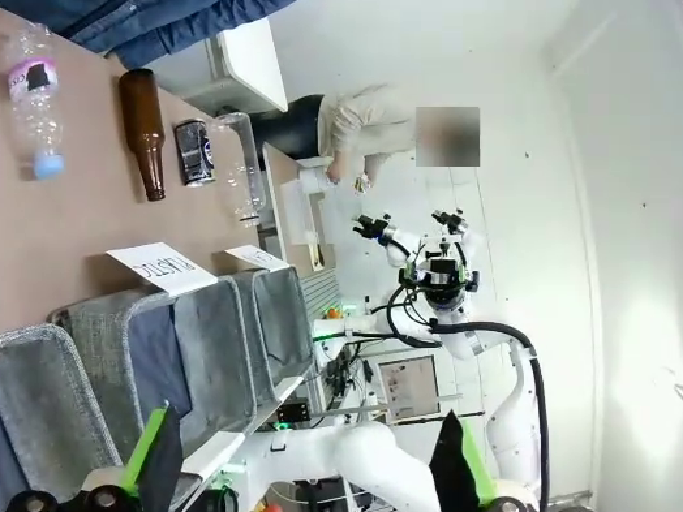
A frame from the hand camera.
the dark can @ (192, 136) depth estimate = 76.0 centimetres
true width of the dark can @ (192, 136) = 5.4 centimetres
